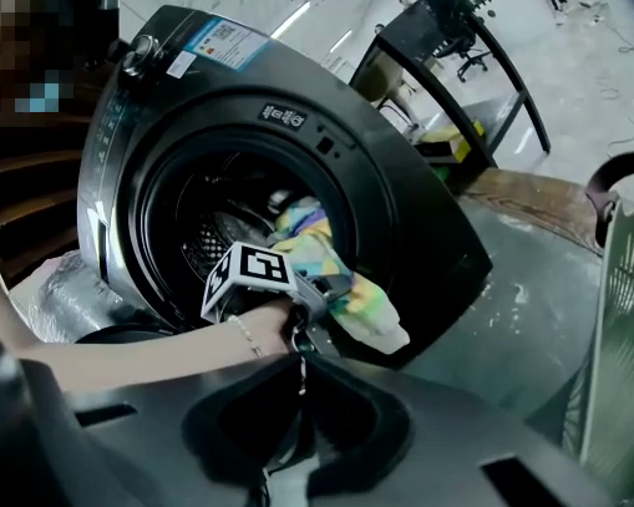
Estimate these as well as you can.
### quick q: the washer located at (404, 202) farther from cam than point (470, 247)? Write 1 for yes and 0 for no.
0

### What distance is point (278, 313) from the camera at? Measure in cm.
about 18.6 cm

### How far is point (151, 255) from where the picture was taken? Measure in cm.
about 27.2 cm

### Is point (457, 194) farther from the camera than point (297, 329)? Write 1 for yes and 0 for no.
1

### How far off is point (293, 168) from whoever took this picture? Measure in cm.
about 24.1 cm

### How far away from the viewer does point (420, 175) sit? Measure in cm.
about 24.5 cm

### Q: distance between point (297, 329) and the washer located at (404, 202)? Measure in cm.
about 22.5 cm

